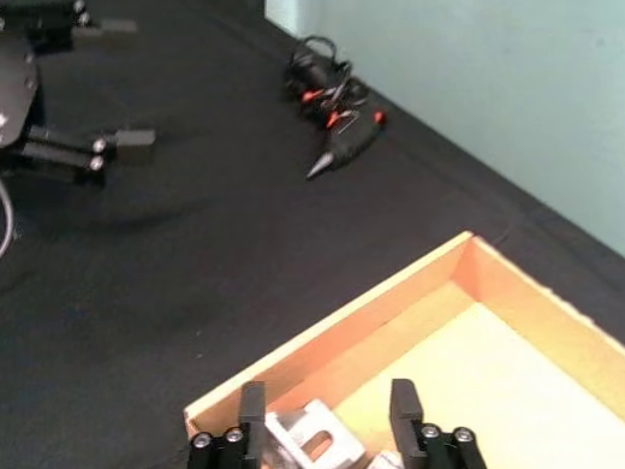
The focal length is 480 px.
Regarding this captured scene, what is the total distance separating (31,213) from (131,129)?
0.388 ft

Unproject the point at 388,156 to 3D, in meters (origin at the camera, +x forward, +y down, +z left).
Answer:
(0.416, -0.067, -0.066)

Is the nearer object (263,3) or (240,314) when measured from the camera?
(240,314)

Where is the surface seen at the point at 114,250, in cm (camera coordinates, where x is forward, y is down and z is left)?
(30.0, 1.1, 12.8)

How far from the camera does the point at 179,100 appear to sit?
436 millimetres

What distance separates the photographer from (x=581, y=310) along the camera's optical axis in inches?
12.72

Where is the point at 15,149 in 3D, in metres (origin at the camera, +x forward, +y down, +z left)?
(0.207, -0.038, 0.135)

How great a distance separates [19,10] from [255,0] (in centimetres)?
71.7

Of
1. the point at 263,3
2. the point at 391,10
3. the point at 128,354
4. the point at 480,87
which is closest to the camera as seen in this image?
the point at 128,354

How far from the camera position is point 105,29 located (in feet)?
0.827

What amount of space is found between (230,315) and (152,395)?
63 millimetres

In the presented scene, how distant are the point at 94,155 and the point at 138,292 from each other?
94 mm

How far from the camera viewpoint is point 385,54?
0.842m

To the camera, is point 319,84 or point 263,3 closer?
point 319,84

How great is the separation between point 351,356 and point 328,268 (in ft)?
0.222

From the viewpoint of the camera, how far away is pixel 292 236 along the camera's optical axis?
0.332m

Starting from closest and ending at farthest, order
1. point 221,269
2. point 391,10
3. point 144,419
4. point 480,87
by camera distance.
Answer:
point 144,419
point 221,269
point 480,87
point 391,10

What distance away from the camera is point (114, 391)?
0.774 feet

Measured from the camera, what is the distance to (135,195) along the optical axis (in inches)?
13.34

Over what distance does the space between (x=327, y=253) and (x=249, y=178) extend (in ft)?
0.307

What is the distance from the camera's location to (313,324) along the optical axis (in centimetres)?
28.4

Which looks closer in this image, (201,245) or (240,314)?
(240,314)

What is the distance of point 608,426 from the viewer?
0.263 m
